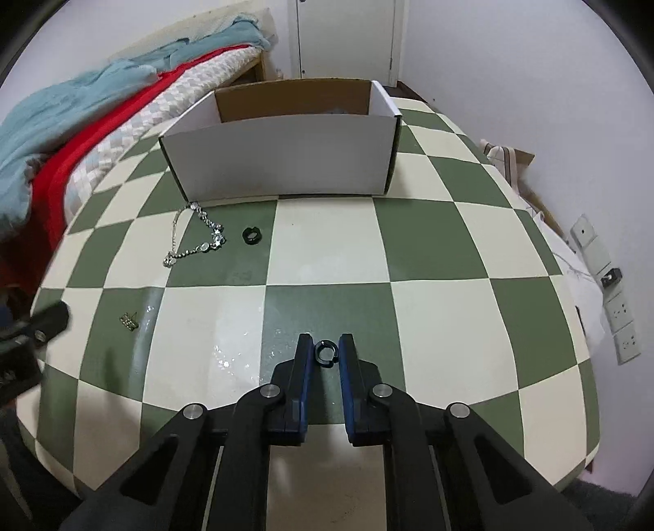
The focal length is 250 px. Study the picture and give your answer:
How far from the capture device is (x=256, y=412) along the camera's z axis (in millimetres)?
62

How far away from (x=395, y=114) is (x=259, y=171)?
0.109 m

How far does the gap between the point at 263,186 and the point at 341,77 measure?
2308mm

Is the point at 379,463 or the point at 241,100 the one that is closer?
the point at 379,463

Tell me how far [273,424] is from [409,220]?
0.168 metres

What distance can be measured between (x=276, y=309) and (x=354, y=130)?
0.417 feet

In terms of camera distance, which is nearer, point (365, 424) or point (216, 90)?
point (365, 424)

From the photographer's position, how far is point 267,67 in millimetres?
1577

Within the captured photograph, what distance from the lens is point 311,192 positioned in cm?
19.7

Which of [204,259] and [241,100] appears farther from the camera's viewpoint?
[241,100]

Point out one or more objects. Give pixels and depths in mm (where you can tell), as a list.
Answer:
- black ring (251, 237)
- silver chain bracelet (193, 237)
- table (428, 253): 165 mm
- open white cardboard box (282, 156): 167 mm

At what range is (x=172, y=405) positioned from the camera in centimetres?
11.0

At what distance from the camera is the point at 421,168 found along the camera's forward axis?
22.4cm

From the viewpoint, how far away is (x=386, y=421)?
0.062 metres

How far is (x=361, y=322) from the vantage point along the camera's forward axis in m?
0.139

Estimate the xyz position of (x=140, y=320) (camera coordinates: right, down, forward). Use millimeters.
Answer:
(-128, 29, 138)

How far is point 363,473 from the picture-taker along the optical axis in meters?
0.095

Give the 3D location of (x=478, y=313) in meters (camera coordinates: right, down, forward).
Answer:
(0.099, 0.023, 0.140)
